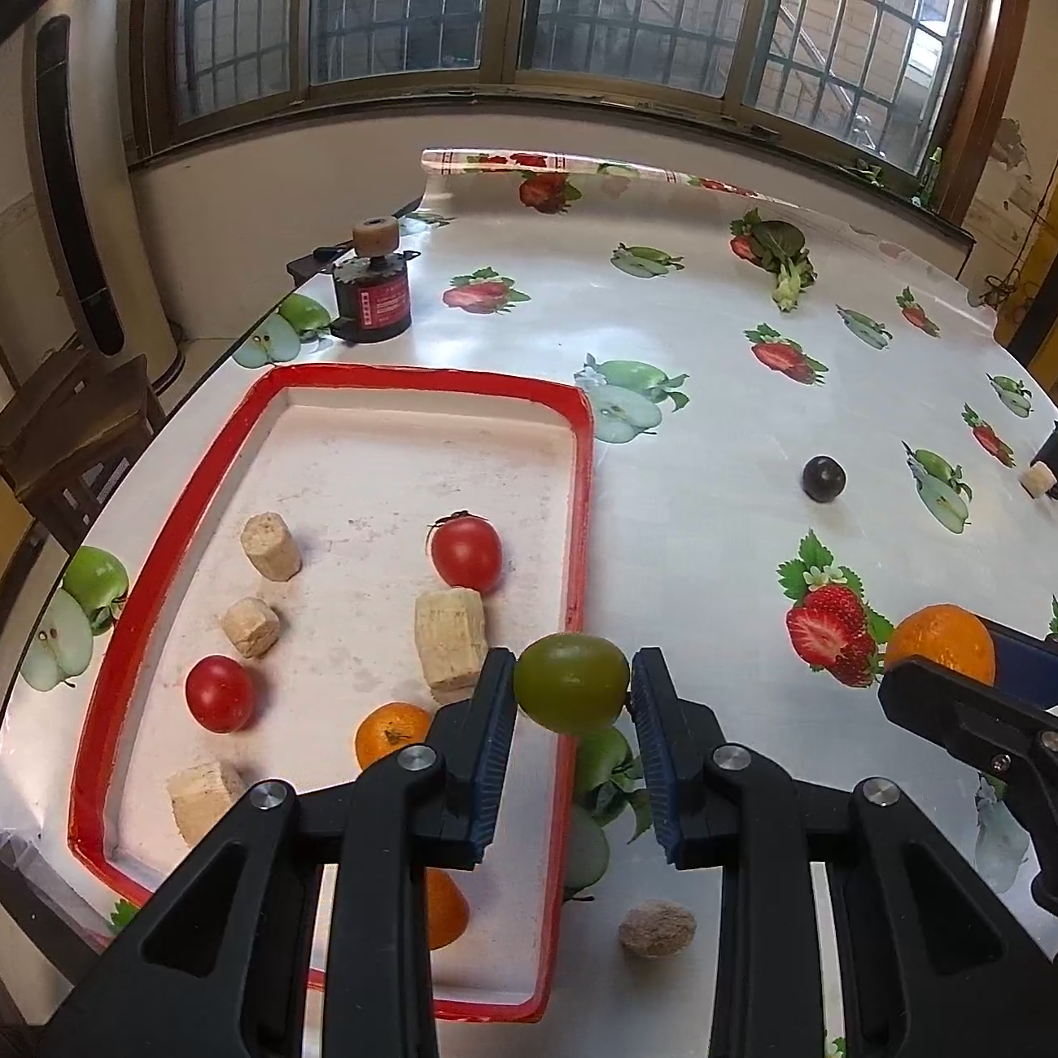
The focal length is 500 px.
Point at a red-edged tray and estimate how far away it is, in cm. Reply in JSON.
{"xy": [581, 487], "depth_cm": 24.1}
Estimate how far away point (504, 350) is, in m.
0.346
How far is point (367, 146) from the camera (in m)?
1.015
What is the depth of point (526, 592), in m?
0.230
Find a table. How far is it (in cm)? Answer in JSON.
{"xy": [719, 422], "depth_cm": 32.3}
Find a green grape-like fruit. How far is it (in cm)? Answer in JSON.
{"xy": [571, 681], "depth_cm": 11.0}
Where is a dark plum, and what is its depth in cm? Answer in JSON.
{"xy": [823, 477], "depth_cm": 27.8}
